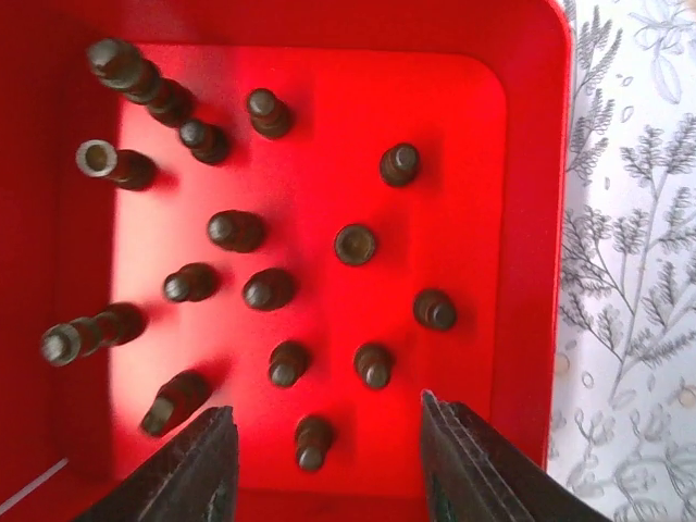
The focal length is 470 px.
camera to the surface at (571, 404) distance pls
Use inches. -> About 8 inches.
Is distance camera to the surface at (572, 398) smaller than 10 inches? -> Yep.
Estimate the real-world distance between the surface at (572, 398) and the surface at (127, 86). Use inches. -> Looks like 8 inches.
